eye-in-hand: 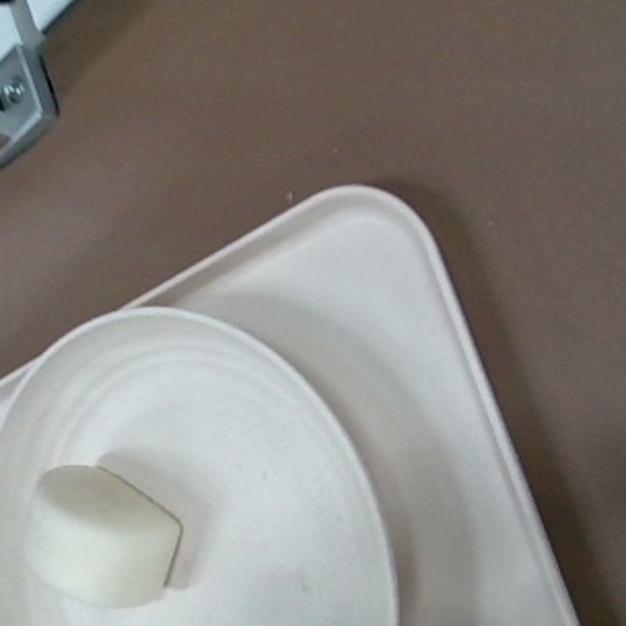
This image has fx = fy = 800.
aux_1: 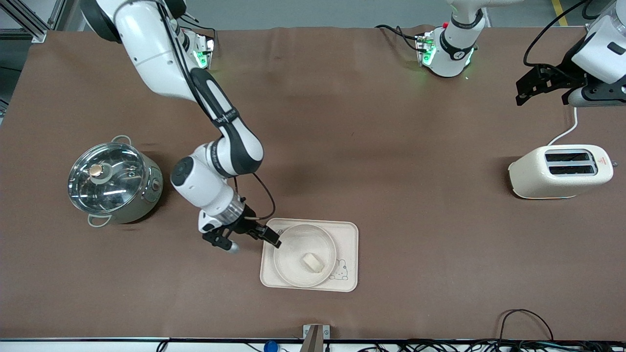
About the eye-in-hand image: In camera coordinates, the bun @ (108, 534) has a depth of 275 mm.
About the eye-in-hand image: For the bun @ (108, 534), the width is 53 mm.
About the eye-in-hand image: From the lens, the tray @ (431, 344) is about 255 mm away.
